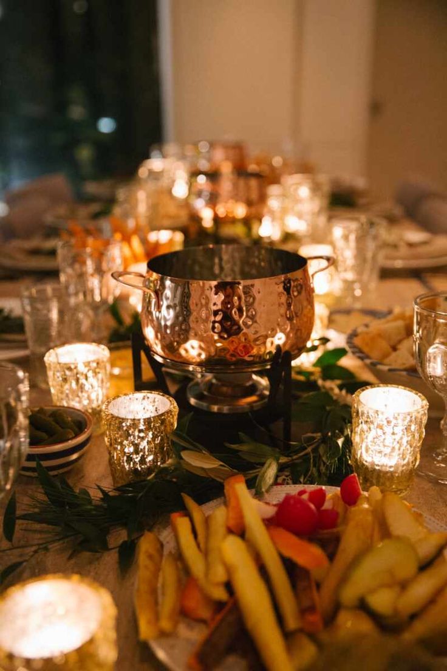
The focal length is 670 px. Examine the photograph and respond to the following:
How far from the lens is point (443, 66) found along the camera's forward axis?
5.90 m

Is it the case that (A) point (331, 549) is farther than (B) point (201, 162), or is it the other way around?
(B) point (201, 162)

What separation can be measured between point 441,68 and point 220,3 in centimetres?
206

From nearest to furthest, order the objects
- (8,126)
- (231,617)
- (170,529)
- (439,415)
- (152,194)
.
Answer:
(231,617), (170,529), (439,415), (152,194), (8,126)

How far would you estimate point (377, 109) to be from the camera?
19.8ft

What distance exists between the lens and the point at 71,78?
508 cm

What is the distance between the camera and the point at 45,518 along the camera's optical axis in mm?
774

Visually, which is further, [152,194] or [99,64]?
[99,64]

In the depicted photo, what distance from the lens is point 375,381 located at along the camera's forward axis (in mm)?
1171

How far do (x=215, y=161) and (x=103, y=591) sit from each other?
7.21ft

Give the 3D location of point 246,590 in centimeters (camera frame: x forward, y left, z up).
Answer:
(57, -2, -22)

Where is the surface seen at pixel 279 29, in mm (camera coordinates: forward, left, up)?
(5312, -438, 2410)

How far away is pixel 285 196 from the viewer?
2.25 meters

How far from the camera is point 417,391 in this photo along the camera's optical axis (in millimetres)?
1020

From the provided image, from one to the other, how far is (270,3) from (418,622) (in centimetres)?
548

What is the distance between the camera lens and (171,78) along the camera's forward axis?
5.33 m

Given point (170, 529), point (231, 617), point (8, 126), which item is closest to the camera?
point (231, 617)

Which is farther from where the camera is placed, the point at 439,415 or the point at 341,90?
the point at 341,90

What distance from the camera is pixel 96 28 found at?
500cm

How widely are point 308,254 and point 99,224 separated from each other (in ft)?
2.07

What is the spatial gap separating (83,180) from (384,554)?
203 inches

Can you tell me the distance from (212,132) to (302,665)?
5427 mm

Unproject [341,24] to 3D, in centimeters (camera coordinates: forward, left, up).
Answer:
(528, -92, 243)
